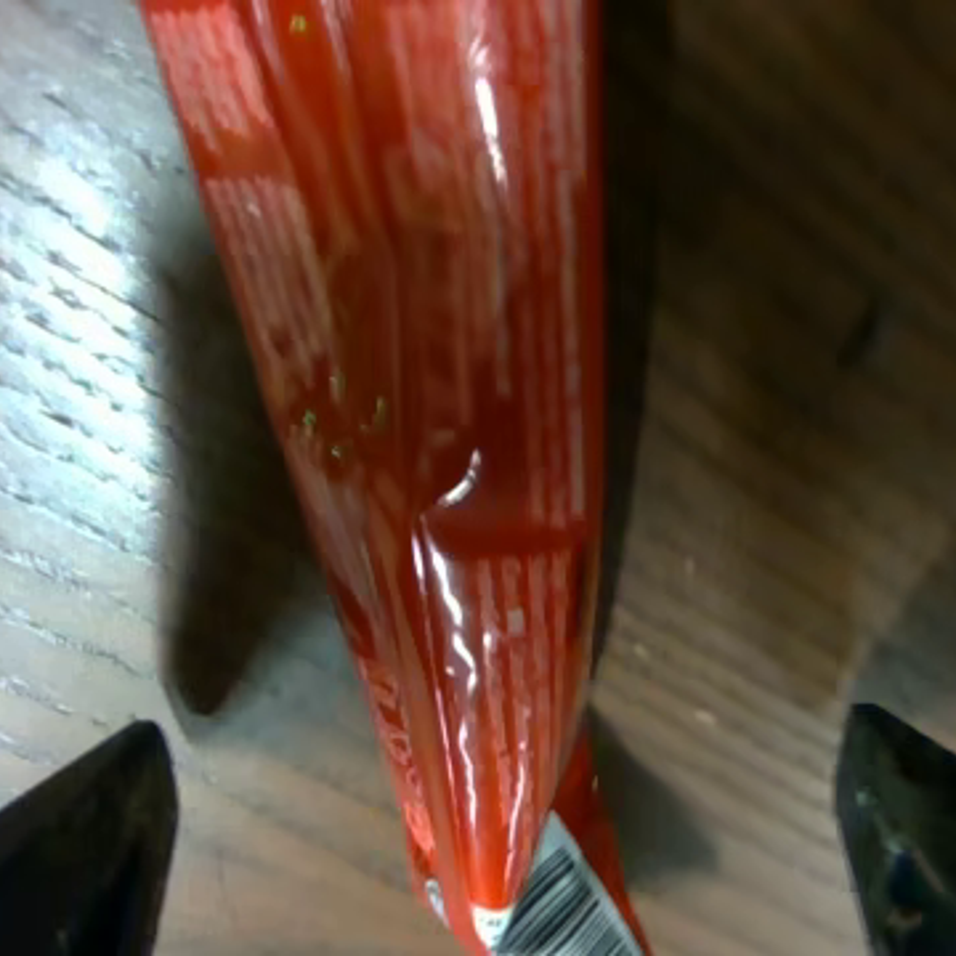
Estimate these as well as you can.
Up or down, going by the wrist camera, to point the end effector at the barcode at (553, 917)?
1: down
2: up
1
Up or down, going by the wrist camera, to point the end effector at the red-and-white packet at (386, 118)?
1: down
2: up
2
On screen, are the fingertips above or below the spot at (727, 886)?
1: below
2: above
2
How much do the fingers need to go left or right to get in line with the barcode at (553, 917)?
Right 0.007 m.
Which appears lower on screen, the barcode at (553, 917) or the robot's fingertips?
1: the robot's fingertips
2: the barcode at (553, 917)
2
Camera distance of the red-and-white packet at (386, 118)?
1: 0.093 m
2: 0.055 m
2
